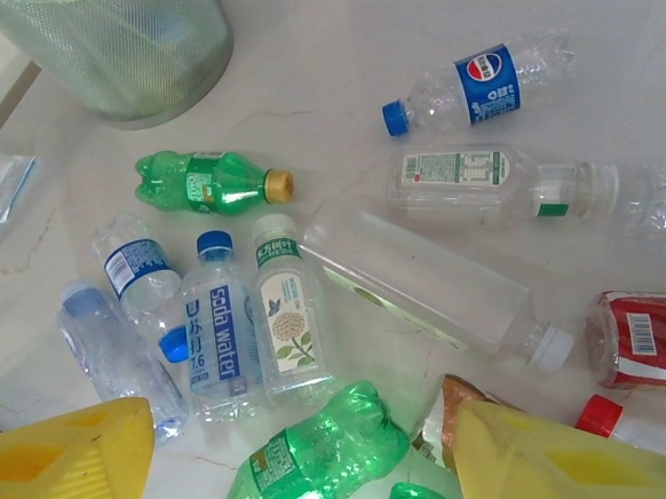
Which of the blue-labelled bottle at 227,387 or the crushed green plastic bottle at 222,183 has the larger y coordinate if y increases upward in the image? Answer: the crushed green plastic bottle
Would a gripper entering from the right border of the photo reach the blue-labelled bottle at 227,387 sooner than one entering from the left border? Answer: no
